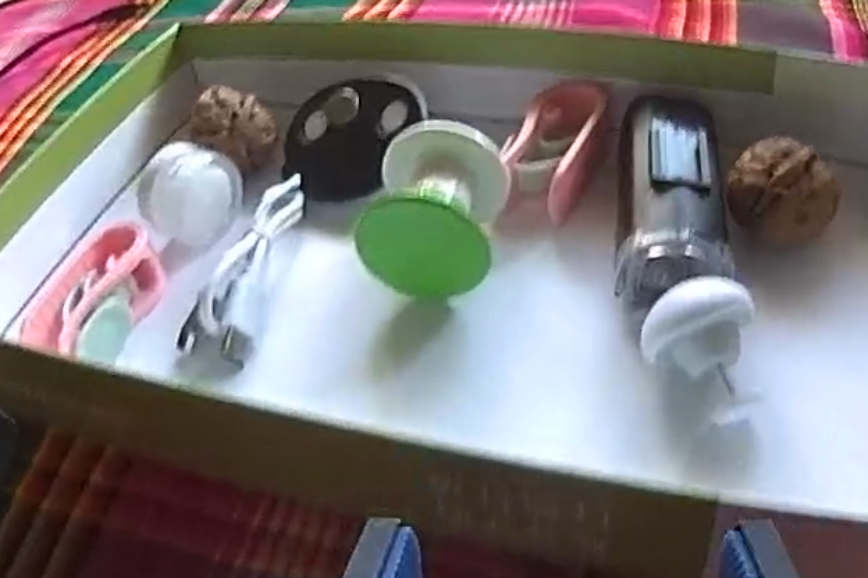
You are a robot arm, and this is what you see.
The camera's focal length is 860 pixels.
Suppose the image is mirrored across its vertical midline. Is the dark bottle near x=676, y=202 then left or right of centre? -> left
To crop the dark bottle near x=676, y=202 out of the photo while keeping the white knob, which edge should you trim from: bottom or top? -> top
